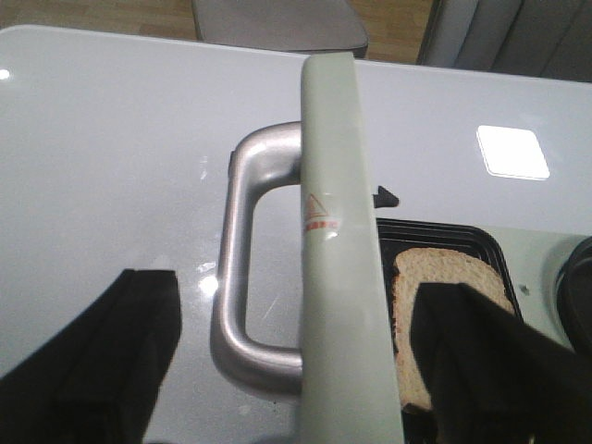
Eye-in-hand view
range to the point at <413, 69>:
68 centimeters.
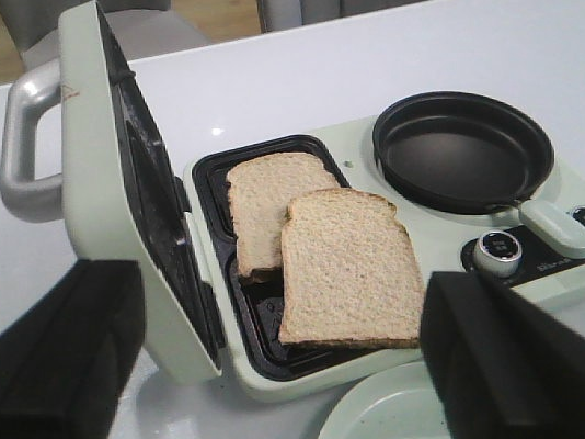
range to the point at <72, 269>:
10 centimeters.
